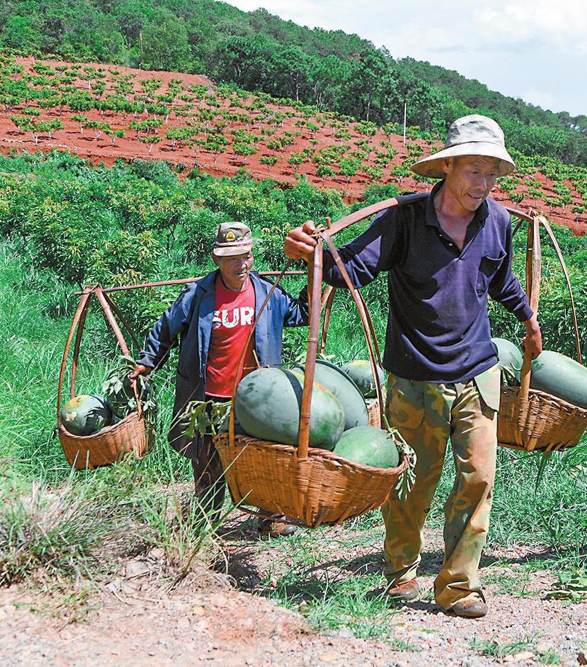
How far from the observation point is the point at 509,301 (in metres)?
3.41

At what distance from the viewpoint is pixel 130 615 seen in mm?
2797

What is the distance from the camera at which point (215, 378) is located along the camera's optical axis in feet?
12.4

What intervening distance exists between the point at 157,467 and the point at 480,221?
280 cm

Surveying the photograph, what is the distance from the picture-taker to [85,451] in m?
3.74

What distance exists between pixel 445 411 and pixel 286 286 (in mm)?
5602

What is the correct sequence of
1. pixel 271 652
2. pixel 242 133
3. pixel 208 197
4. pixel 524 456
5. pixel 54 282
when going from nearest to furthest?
pixel 271 652, pixel 524 456, pixel 54 282, pixel 208 197, pixel 242 133

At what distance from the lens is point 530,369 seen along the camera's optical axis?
11.3 ft

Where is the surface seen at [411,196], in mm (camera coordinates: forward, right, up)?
(3145, 501, 584)

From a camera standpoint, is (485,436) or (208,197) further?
(208,197)

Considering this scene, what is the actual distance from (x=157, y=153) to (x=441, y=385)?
136 feet

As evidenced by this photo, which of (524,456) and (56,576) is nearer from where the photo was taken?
(56,576)

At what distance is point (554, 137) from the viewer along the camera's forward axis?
68.1 meters

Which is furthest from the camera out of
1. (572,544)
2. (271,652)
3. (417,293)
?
(572,544)

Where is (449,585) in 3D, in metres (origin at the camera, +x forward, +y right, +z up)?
(3.18, 0.67, -1.09)

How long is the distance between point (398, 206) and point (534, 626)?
187 cm

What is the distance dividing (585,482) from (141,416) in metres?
2.75

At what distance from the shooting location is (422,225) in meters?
3.13

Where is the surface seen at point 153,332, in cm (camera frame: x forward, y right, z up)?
(396, -75, 1)

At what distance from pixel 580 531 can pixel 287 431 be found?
2190mm

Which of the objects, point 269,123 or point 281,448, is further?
point 269,123

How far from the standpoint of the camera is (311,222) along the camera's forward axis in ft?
9.01

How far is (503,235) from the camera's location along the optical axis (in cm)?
327
